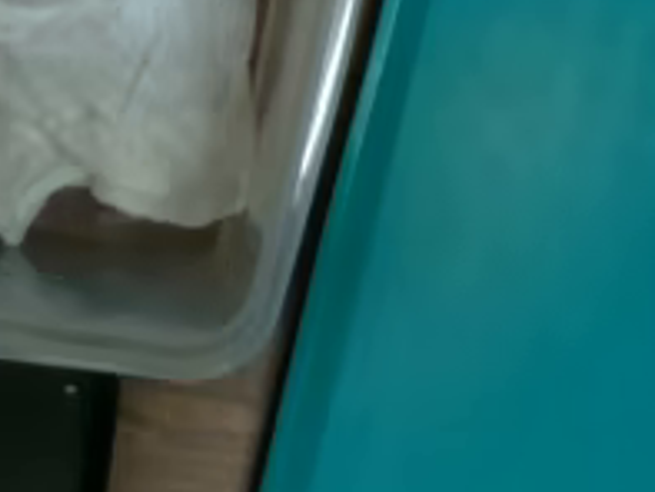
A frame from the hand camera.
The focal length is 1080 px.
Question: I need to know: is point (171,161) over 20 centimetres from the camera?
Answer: yep

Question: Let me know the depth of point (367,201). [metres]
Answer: That's 0.332 metres.

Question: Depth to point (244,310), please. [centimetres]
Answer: Close to 24.1 centimetres.

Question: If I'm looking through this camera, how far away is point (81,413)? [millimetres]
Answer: The camera is 334 millimetres from point (81,413).

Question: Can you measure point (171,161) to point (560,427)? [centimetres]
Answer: Roughly 15.0 centimetres in a straight line.

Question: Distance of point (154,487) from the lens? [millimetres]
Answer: Maybe 342 millimetres.

